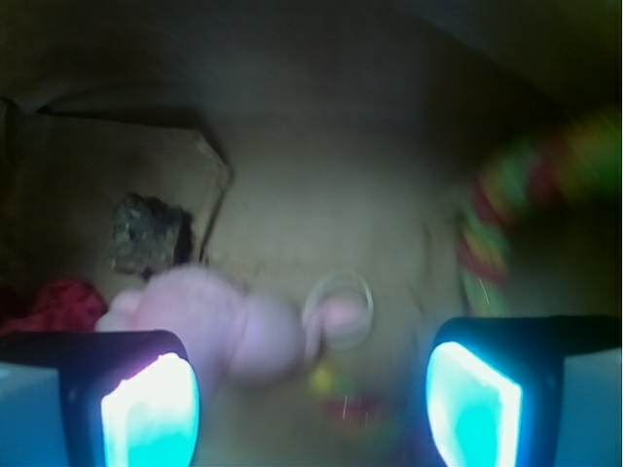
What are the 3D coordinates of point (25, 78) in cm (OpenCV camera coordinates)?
(-11.7, -6.9, 12.6)

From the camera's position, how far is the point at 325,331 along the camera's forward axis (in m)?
0.141

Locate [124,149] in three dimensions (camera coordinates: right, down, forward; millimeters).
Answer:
(-83, -43, 152)

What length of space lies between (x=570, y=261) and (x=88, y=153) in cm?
24.0

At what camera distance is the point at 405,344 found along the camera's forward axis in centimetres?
14.2

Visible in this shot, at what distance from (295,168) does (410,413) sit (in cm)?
12.2

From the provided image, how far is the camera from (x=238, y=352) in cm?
11.5

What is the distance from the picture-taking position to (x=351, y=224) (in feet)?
0.484

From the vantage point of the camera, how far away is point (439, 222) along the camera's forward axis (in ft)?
0.494

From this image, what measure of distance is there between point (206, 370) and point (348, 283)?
6.9 cm

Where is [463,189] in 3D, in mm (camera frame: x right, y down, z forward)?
(81, -23, 152)

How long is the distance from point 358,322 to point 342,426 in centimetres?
4.6

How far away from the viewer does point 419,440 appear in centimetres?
13.5

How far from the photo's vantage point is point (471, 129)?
15.5cm

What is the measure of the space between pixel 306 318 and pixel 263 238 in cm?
4.0

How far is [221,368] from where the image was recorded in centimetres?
11.2

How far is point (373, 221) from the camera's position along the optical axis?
0.484 feet
